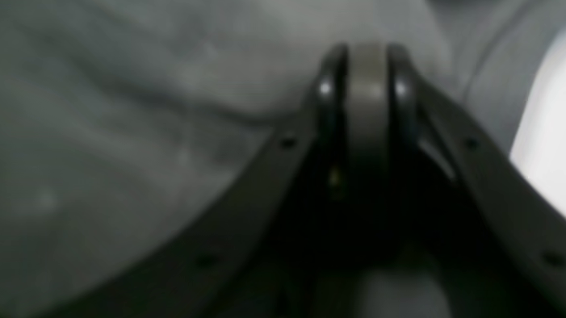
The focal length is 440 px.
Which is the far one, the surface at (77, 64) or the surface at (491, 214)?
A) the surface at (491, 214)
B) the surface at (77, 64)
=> B)
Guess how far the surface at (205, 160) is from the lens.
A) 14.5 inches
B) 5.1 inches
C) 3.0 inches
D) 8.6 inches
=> B)
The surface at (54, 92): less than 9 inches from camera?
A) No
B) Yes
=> B)
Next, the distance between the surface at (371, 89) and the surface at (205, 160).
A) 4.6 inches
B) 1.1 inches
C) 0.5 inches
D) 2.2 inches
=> D)
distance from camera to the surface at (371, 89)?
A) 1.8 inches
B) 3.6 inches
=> B)
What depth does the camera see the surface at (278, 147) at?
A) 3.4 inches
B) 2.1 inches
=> A)
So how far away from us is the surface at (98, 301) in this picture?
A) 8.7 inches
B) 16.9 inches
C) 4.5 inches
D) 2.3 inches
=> D)
